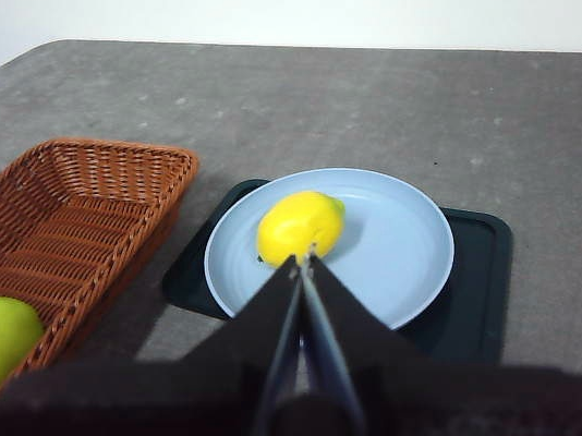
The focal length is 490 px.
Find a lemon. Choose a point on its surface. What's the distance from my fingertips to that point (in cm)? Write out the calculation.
Where the fingertips would meet: pixel (305, 291), depth: about 12.3 cm
Lemon: pixel (306, 220), depth: about 37.8 cm
Forward = object depth - fingertip depth = 37.8 - 12.3 = 25.5 cm
Right of the fingertips: about 0.3 cm
Down from the fingertips: about 0.7 cm
Distance = sqrt(forward^2 + right^2 + down^2) = sqrt(25.5^2 + 0.3^2 + 0.7^2) = 25.5 cm
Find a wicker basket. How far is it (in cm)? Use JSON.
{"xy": [59, 231], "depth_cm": 48.6}
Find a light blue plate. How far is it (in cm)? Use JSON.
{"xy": [391, 256], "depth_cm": 40.3}
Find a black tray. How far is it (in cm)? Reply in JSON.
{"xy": [459, 327], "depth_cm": 34.8}
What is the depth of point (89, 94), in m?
0.755
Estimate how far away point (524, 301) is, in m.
0.364
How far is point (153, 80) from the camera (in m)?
0.771
